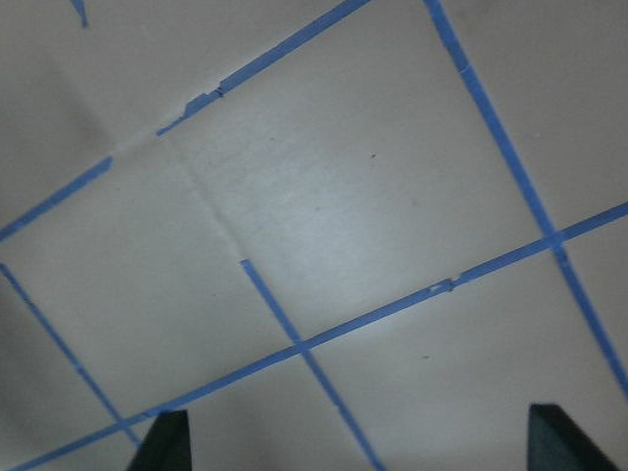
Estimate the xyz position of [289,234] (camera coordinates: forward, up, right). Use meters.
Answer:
(0.494, 0.001, -0.022)

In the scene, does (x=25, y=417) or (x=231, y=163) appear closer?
(x=231, y=163)

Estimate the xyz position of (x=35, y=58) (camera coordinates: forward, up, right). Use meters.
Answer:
(0.478, 0.154, -0.241)

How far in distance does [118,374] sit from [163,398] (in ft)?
0.179

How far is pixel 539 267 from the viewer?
46.1 cm

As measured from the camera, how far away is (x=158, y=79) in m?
0.464

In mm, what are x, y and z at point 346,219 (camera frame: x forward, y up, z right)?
(478, 13, 28)

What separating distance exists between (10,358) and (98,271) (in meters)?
0.174

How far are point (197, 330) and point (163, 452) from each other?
0.438m

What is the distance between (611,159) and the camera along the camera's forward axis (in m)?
0.418

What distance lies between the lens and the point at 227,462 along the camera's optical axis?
612 millimetres

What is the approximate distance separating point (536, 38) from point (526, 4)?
0.025m

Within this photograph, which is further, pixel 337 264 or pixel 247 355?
pixel 247 355

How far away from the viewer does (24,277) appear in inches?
22.49

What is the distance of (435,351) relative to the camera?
510 millimetres

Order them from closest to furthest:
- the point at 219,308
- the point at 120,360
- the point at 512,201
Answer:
the point at 512,201 → the point at 219,308 → the point at 120,360

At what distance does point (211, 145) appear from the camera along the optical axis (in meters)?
0.477

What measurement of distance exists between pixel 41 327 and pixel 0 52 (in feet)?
0.922

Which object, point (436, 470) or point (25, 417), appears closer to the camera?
point (436, 470)

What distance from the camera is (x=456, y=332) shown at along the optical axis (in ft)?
1.635

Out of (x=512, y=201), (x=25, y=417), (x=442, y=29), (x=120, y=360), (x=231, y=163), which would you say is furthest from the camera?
(x=25, y=417)

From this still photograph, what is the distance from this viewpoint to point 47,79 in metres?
0.483

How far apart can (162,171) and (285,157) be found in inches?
4.52
